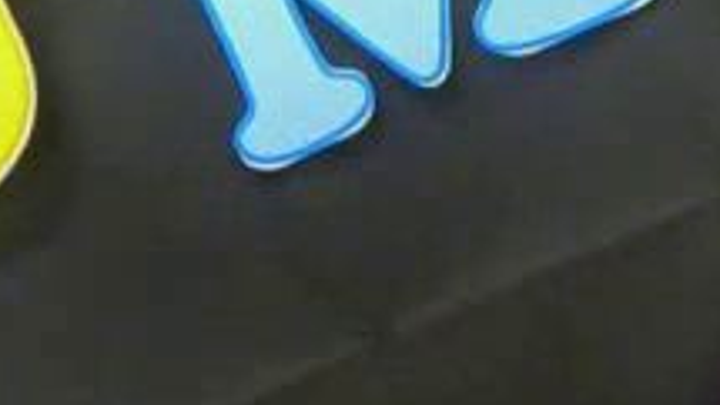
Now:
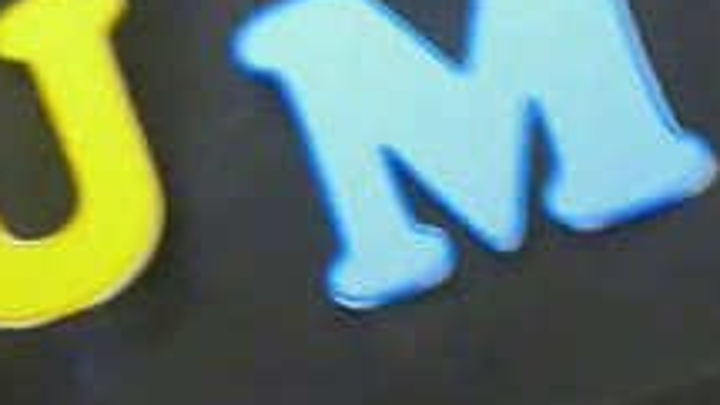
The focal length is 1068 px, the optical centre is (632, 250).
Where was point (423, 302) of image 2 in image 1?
[344, 157]
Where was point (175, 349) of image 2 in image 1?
[71, 243]
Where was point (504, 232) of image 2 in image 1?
[429, 67]
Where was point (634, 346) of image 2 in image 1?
[589, 192]
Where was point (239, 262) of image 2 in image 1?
[130, 134]
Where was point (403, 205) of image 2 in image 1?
[313, 48]
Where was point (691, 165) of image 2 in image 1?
out of view
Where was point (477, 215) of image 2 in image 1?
[397, 51]
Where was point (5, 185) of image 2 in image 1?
out of view
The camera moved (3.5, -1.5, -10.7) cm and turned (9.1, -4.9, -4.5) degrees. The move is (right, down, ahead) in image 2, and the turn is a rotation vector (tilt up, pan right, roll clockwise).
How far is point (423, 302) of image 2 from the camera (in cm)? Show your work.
Match in image 1: (344, 157)
Lens distortion: too large to triangulate
Depth by eye ≈ 92.8 cm
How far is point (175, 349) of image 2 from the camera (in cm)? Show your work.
Match in image 1: (71, 243)
Lens distortion: too large to triangulate
Depth by eye ≈ 90.6 cm
